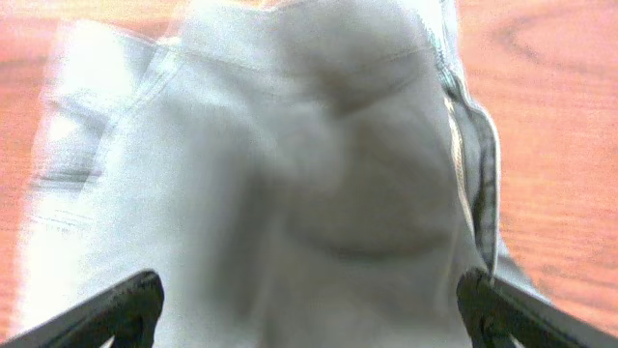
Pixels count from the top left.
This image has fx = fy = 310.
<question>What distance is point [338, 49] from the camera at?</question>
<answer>Looking through the camera, point [338, 49] is about 24.6 centimetres away.</answer>
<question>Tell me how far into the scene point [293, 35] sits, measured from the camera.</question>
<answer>From the viewpoint of this photo, point [293, 35] is 25.6 centimetres away.</answer>
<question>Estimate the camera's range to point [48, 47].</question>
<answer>From the viewpoint of this photo, point [48, 47] is 29.3 centimetres away.</answer>
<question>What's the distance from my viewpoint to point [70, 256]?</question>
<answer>The scene depth at point [70, 256] is 21.5 centimetres.</answer>
